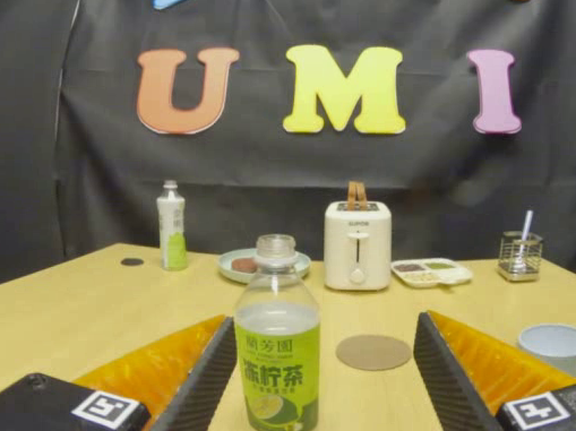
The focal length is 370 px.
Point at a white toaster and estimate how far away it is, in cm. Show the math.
Position in the image: (354, 229)
Edge pixels: (324, 245), (390, 245)
Span in the image = 390 − 324 = 66 px
Physical span ≈ 12.1 cm
Depth = focal length × physical span / span in the image = 370 × 12.1 / 66 = 67.8 cm
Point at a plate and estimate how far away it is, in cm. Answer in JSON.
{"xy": [239, 251], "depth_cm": 78.3}
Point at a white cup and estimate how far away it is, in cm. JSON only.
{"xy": [556, 342], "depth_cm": 25.8}
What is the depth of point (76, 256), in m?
0.861
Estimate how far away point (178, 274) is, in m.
0.674
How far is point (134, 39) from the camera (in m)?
0.923
